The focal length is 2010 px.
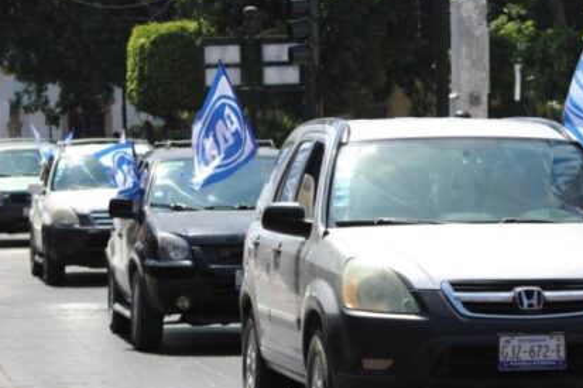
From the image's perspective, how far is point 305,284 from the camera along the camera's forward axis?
420 inches

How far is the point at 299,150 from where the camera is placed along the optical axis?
12093 millimetres

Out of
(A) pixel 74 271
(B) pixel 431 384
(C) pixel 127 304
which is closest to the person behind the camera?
(B) pixel 431 384

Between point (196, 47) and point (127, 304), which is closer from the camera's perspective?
point (127, 304)

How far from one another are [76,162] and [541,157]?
1773cm

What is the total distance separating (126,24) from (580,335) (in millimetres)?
50407

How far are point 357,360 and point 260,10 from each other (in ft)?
110

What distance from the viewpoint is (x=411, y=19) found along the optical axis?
45.3 meters

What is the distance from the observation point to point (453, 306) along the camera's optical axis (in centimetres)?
952

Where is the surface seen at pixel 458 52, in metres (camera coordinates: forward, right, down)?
(25.29, 2.10, -1.78)

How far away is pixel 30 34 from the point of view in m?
57.5

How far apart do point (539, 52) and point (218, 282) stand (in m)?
39.0

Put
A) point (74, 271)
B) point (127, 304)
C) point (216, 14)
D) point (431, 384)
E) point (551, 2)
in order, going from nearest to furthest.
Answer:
point (431, 384) → point (127, 304) → point (74, 271) → point (216, 14) → point (551, 2)

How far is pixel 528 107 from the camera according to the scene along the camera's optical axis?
58.9 metres

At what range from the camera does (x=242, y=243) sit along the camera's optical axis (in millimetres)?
16881

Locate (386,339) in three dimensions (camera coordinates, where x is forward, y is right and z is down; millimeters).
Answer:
(9552, 449, 690)

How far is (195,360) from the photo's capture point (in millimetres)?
16529

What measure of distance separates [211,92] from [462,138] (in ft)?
30.3

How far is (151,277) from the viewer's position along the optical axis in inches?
662

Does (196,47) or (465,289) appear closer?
(465,289)

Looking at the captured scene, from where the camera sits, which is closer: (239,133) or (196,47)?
(239,133)

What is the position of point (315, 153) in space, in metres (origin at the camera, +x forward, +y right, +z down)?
(11.62, 0.14, -0.24)

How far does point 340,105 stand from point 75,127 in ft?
96.4
